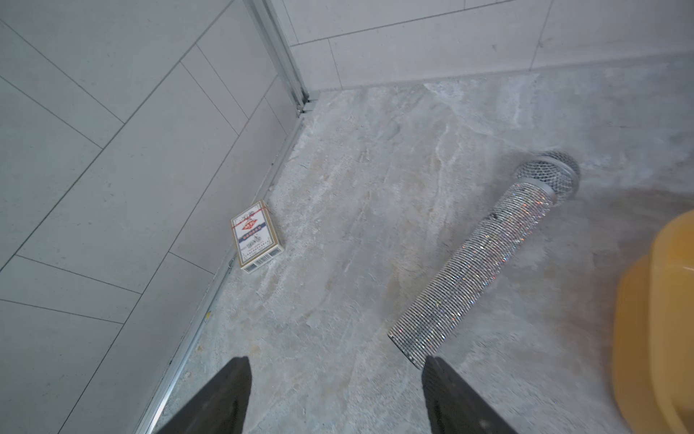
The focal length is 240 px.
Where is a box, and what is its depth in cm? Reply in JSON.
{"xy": [258, 247], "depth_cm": 31.6}
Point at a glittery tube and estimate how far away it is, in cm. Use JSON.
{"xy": [446, 299], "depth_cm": 20.4}
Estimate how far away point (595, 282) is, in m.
0.205
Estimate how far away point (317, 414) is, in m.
0.226
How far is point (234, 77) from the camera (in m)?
0.382
